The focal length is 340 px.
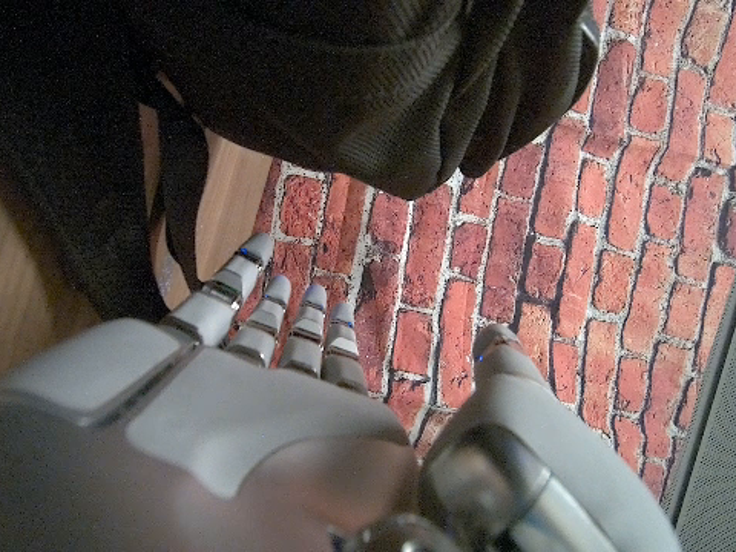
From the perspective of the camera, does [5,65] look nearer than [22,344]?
Yes

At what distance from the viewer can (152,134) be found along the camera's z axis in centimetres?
17.5

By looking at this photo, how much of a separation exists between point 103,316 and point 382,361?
38.8 centimetres

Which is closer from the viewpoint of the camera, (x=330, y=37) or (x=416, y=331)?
(x=330, y=37)

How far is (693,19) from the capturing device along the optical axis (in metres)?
0.62

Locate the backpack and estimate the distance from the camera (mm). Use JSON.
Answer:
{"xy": [354, 77], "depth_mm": 75}

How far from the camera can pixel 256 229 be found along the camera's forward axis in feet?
1.61

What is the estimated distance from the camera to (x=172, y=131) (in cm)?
15.3

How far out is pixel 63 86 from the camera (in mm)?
101

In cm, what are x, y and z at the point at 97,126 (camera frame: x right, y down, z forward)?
(-9.7, -4.9, 11.7)

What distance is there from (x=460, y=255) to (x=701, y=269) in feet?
1.42

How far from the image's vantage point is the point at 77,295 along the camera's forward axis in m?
0.15

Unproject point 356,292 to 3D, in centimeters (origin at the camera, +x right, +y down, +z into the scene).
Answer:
(-1.9, 2.2, 50.4)

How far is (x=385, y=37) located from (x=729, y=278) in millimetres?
836

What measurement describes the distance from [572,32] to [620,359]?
2.109ft

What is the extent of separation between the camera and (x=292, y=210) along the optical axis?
1.638 feet

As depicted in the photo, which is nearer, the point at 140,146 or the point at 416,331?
the point at 140,146

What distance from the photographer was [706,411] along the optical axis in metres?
1.22
